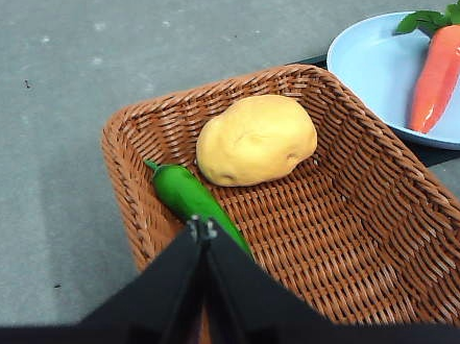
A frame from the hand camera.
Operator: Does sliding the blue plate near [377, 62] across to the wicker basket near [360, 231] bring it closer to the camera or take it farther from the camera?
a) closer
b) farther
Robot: a)
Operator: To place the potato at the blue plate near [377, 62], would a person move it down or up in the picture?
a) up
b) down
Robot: a)
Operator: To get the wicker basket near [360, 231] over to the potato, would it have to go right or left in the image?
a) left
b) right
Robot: a)
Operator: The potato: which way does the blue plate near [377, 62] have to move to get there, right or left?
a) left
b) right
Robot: a)
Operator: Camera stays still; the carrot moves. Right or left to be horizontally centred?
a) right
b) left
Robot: b)
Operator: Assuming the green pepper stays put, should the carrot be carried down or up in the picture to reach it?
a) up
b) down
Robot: b)
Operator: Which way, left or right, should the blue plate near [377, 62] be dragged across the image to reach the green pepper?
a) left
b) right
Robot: a)
